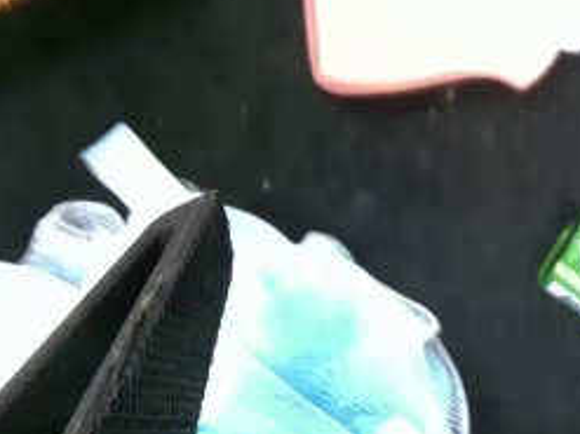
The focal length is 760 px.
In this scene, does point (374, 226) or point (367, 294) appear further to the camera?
point (374, 226)

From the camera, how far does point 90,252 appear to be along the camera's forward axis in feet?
0.61

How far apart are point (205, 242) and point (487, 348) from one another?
168 millimetres

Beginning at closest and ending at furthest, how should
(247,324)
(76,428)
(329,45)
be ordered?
1. (76,428)
2. (247,324)
3. (329,45)

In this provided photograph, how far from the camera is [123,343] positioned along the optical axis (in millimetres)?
92

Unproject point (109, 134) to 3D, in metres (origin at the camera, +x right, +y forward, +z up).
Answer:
(-0.057, 0.266, 0.027)

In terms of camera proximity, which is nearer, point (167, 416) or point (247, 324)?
point (167, 416)

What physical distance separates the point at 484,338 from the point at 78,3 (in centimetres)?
18.0

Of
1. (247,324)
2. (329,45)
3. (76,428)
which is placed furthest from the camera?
(329,45)

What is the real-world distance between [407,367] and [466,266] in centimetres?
10.2

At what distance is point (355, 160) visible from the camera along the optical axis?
271 mm

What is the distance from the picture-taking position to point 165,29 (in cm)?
27.9

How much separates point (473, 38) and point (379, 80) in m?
0.04

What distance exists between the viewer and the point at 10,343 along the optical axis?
0.17 metres

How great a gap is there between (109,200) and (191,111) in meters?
0.04

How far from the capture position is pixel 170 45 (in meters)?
0.28

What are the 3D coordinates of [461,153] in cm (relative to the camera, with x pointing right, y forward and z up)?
(6.3, 27.4, 2.3)

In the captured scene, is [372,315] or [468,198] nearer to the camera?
[372,315]

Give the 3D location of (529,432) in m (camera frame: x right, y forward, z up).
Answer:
(0.082, 0.248, -0.074)

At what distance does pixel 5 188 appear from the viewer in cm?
26.0

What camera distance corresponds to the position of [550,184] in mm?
274

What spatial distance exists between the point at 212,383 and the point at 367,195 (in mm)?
133

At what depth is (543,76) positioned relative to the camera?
0.939 feet
